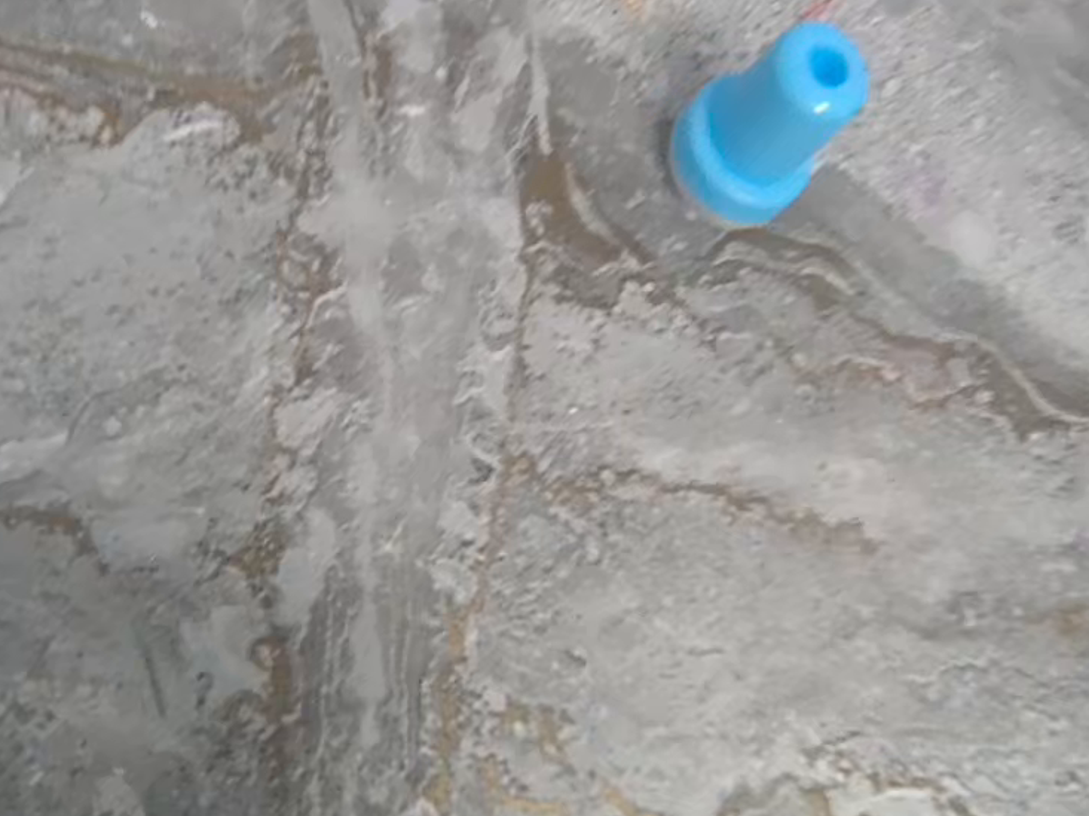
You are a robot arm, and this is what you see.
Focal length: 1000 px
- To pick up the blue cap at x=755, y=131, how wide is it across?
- 0.020m
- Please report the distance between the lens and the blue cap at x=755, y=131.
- 0.167m
